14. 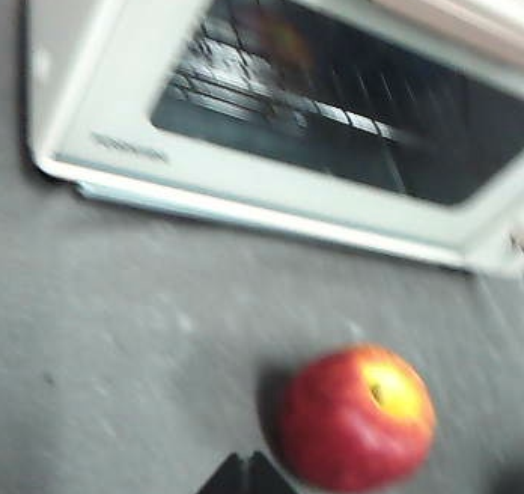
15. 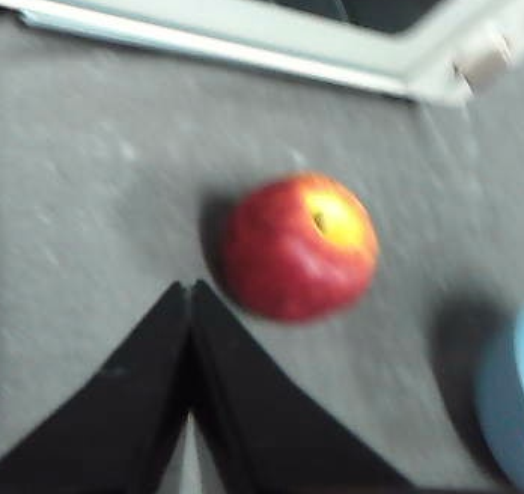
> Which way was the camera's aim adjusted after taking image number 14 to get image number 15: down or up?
Down.
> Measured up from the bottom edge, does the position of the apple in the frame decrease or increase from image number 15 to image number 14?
Decrease.
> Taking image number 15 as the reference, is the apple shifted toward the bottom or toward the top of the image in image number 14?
Toward the bottom.
